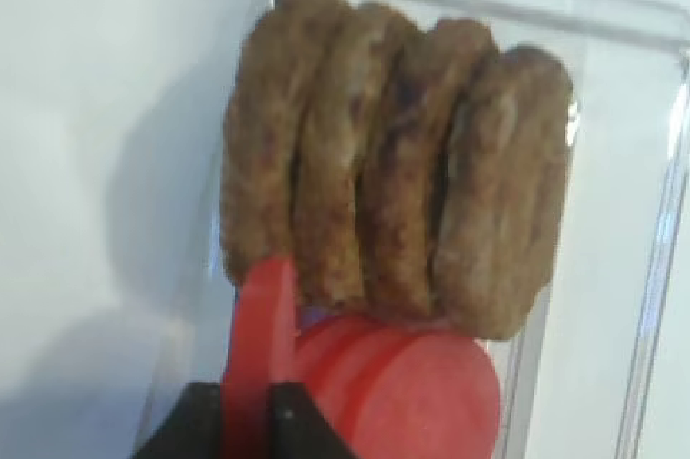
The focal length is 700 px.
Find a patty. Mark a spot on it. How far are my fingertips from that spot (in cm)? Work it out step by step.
Where the fingertips would meet: at (244, 436), depth ~ 12.2 cm
Patty: at (508, 156), depth ~ 19.7 cm
Ahead = object depth - fingertip depth = 19.7 - 12.2 = 7.5 cm
Right of the fingertips ~ 7.4 cm
Down from the fingertips ~ -6.3 cm
Total distance = sqrt(ahead**2 + right**2 + down**2) = sqrt(7.5**2 + 7.4**2 + (-6.3)**2) = 12.3 cm
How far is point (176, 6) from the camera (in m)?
0.233
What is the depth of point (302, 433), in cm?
9.7
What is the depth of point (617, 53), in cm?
26.8
